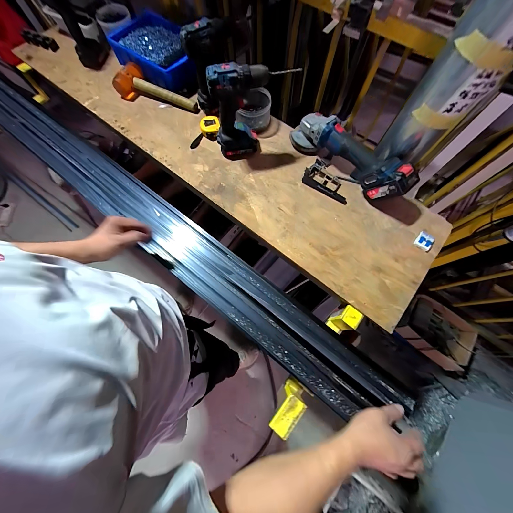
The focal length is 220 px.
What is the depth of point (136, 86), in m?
0.718
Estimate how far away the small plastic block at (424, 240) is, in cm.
58.9
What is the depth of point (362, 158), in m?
0.575
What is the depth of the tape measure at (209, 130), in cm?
71.1
